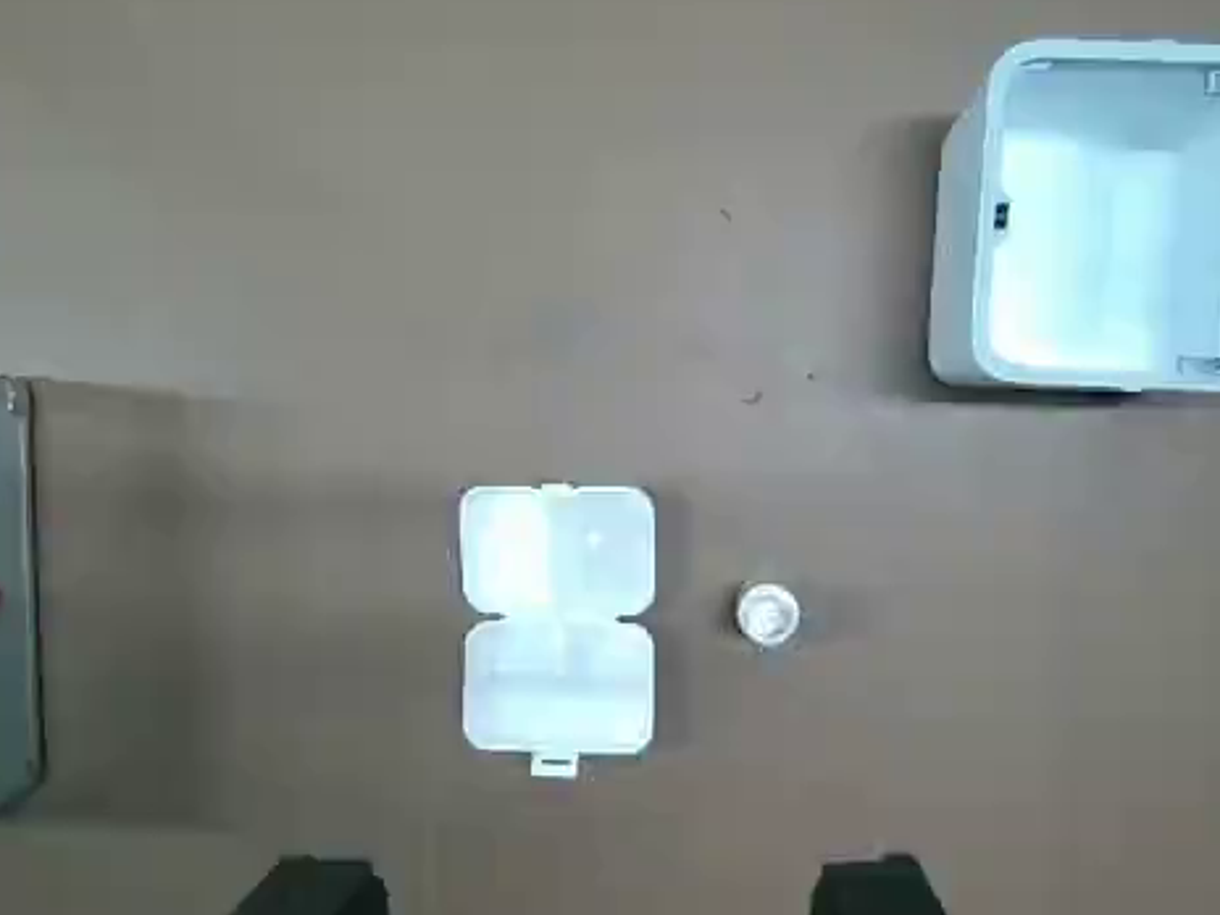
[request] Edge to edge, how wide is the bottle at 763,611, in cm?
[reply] ~3.9 cm
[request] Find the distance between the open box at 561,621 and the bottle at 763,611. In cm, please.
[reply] ~11.9 cm
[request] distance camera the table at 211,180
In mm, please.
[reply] ~572 mm
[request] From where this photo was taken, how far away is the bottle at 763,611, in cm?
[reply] ~55.2 cm
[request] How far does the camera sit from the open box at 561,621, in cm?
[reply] ~58.7 cm
